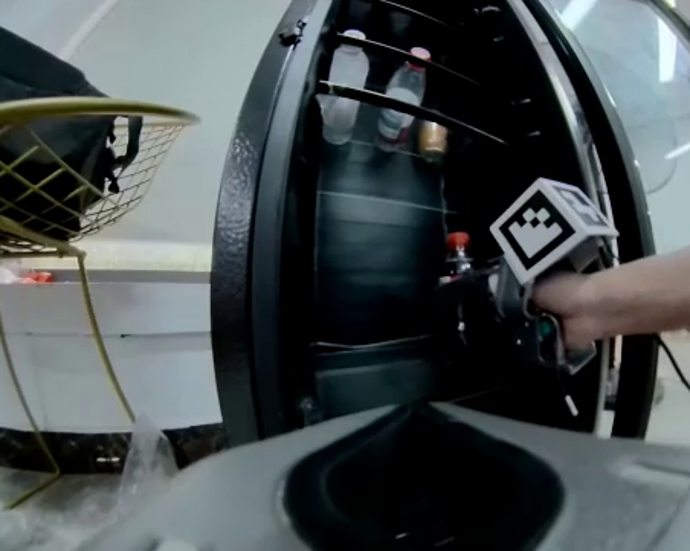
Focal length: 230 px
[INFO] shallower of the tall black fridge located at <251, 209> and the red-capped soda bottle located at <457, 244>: tall black fridge
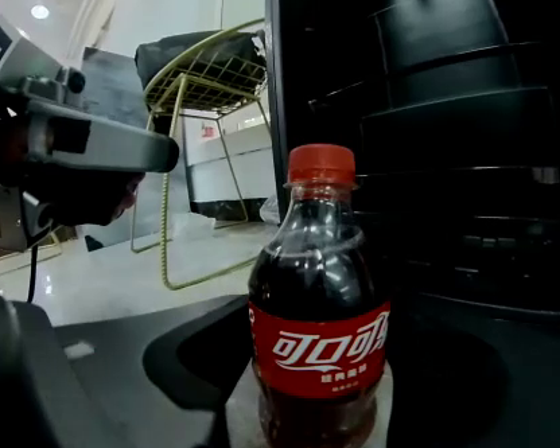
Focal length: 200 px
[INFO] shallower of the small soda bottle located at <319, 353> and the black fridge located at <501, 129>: small soda bottle
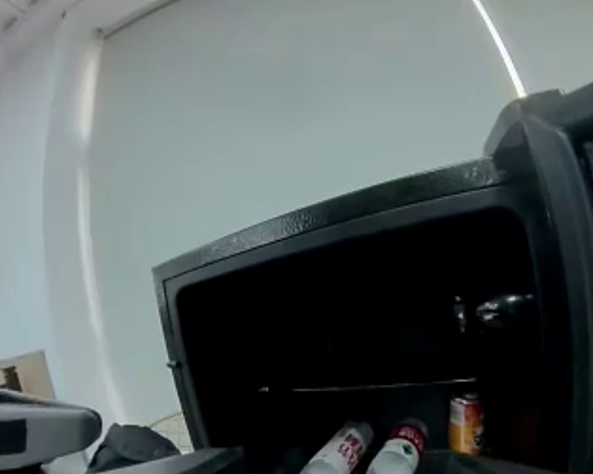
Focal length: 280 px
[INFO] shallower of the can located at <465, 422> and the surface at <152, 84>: can located at <465, 422>
